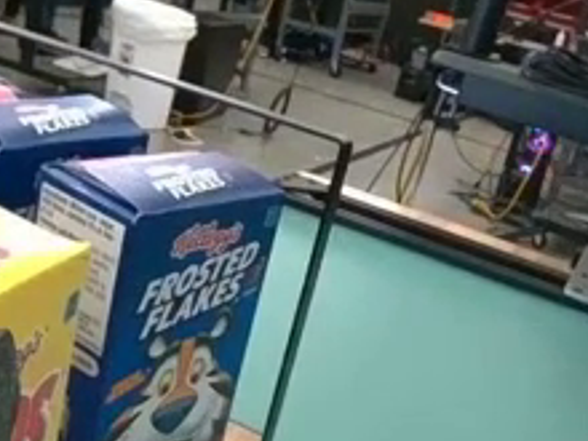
Input: how far is it the surface at x=509, y=110 to the surface at x=404, y=388
(in mm) No need to be exact.
Output: 820
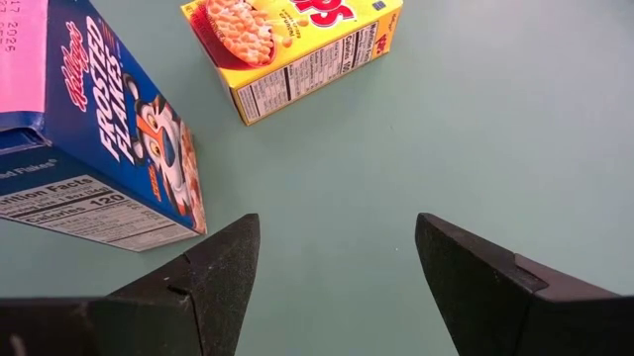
Input: how far is it the surface at x=35, y=99 to the surface at x=454, y=206
(in mm) No need to be exact.
Output: 192
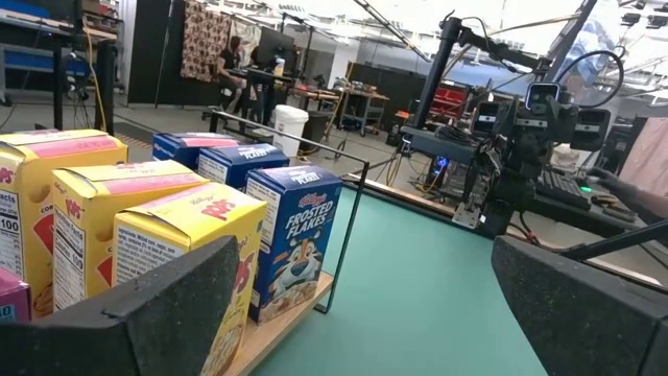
Input: how far is it the surface at x=499, y=217 to the surface at x=594, y=135
(in mm) No need to be exact.
Output: 257
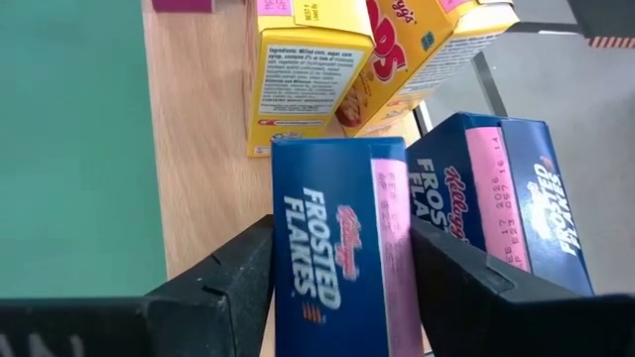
Input: how far is it the surface at x=395, y=144 to the surface at x=217, y=196
(in mm) No need to be exact.
Output: 149
